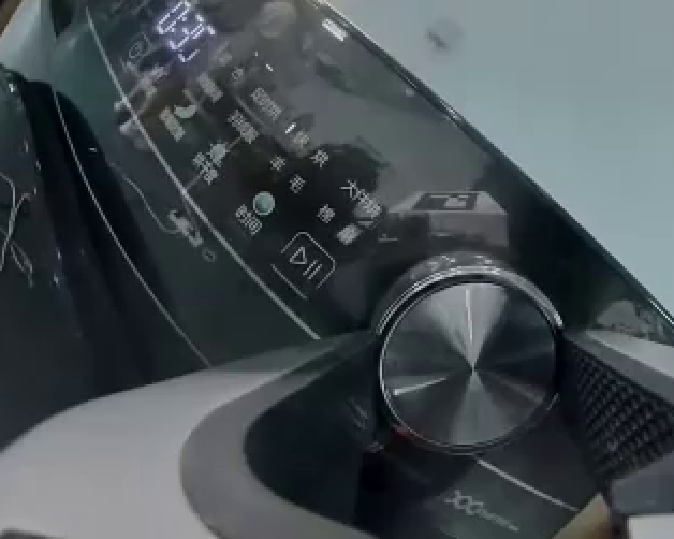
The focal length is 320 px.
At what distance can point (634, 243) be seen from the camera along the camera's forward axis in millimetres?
654

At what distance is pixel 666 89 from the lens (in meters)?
0.523

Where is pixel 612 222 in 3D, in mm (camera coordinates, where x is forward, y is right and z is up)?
(666, 733, 88)

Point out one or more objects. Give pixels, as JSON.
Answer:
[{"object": "dial", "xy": [466, 363]}]

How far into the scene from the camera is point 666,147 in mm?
563

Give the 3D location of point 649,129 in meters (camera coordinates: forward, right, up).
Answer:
(0.574, 0.874, 0.359)

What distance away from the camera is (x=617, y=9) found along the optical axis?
1.720ft

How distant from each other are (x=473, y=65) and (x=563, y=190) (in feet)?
1.467

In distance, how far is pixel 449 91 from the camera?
761 millimetres

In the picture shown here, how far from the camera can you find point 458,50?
0.731 metres

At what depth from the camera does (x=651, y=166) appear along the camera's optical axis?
59.4 centimetres

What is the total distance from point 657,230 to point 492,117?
0.607 meters

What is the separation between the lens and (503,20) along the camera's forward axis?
2.194ft

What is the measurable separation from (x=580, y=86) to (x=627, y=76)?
0.178 meters
